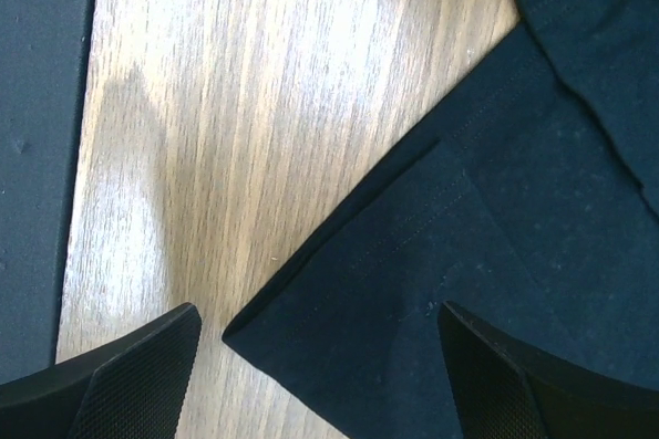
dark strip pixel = x=31, y=153
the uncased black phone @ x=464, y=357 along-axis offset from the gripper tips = Not in this picture
